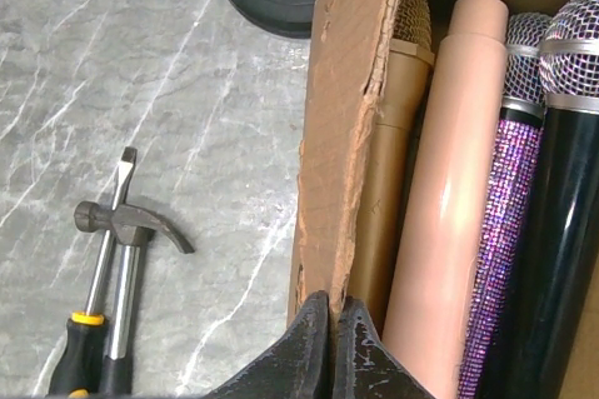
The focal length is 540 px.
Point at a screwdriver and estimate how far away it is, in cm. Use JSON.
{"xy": [75, 374], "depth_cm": 30.0}
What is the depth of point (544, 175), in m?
0.233
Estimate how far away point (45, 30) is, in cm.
32.2
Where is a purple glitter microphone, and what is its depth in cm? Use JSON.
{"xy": [518, 139], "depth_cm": 24.7}
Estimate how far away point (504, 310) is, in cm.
25.1
